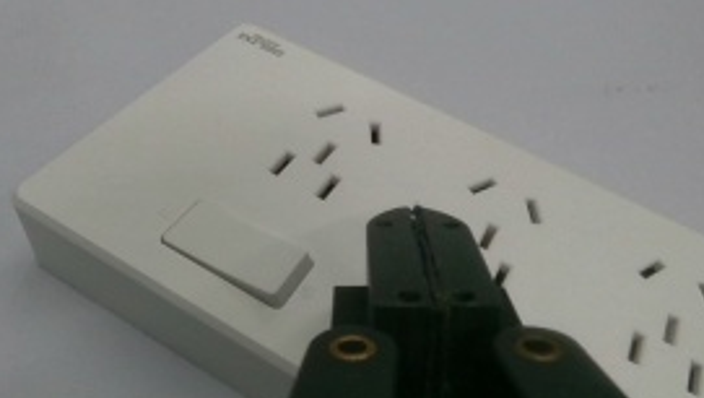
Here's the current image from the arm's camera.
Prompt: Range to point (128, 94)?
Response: 18.0 cm

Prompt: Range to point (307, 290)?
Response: 11.5 cm

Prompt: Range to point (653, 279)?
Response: 13.0 cm

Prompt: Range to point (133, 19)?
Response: 20.6 cm

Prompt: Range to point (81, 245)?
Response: 11.6 cm

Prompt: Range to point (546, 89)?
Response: 21.5 cm

